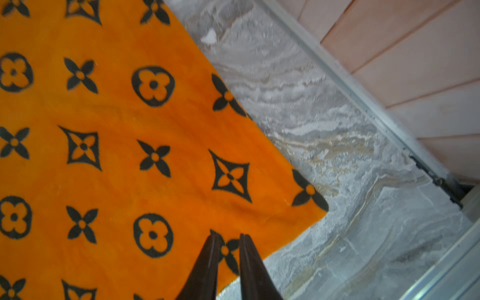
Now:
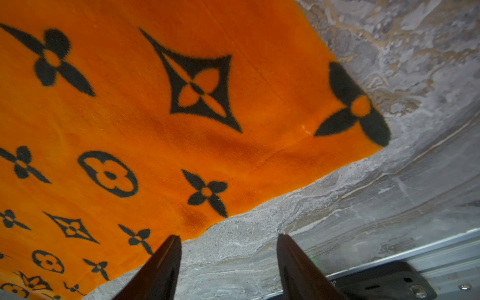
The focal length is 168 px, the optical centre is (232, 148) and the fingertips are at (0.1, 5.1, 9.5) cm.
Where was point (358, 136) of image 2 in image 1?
[313, 205]
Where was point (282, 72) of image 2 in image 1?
[272, 171]
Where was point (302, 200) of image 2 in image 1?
[292, 260]
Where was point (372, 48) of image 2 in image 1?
[309, 165]
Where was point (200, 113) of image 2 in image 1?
[228, 190]
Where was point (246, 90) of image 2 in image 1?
[255, 179]
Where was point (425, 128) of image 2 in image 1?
[347, 204]
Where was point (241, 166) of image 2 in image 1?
[251, 226]
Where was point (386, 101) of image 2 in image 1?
[323, 189]
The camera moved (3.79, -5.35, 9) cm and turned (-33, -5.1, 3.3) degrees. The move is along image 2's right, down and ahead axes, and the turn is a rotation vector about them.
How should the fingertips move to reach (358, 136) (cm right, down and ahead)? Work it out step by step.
Same point in image 1: (313, 205)
Lens distortion: small, but non-square pixels can throw off triangulation
Estimated depth ≈ 11.7 cm
Right of the camera = (x - centre x) · depth / focal length = (358 - 232) · 11.7 / 168 = 8.8 cm
Down from the camera = (y - centre y) · depth / focal length = (136 - 148) · 11.7 / 168 = -0.8 cm
From the fingertips = (right, down, depth) - fingertips = (8.8, -0.8, 11.7) - (0.1, 5.1, 9.5) = (8.7, -5.9, 2.2) cm
Would closing now pinch that exact spot? no
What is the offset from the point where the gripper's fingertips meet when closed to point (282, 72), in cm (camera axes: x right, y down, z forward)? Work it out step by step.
Same point in image 1: (272, 171)
Lens distortion: small
With the camera's turn undone = (272, 171) rotated by (33, 5.1, -3.3) degrees = (292, 65)
Disparity in x = 292 - 282 = 10 px
Pixels from centre = 292 - 232 = 60 px
Depth = (focal length · move right - pixels from centre · move ahead) / disparity = (168 · 3.79 - 60 · 9) / 10 = (636.72 - 540) / 10 = 96.72 / 10 = 9.7 cm
Right of the camera ≈ 2.9 cm
Down from the camera ≈ -4.1 cm
From the fingertips = (right, down, depth) - fingertips = (2.9, -4.1, 9.7) - (0.1, 5.1, 9.5) = (2.8, -9.2, 0.2) cm
Would closing now pinch that exact spot? no
